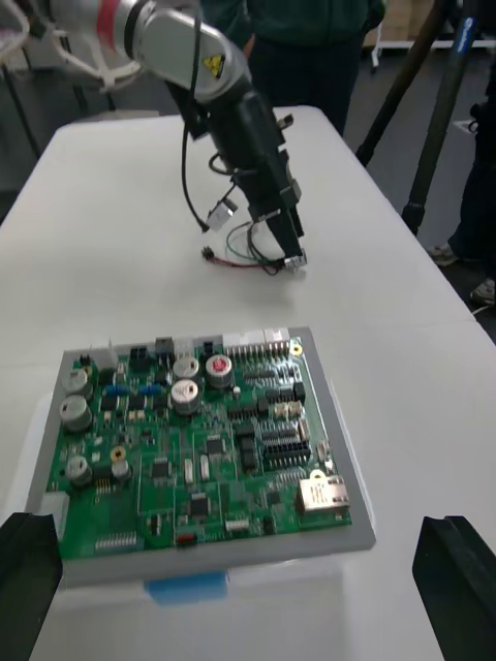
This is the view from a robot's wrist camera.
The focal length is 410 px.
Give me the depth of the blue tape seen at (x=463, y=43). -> 83.5cm
